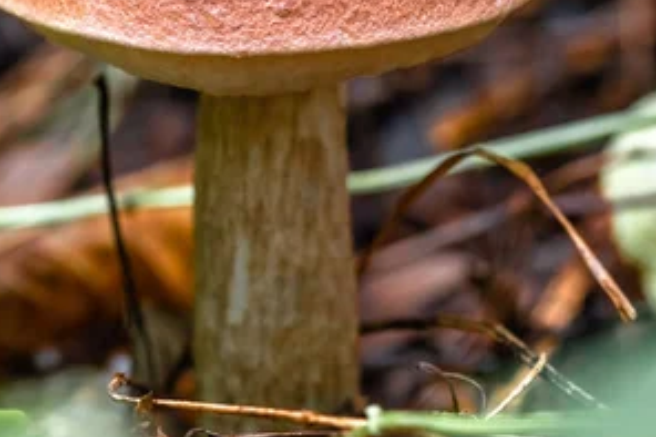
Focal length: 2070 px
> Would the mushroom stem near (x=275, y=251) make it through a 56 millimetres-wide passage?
yes
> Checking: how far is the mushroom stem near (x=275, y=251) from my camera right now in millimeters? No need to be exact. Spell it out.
three hundred forty-nine millimetres
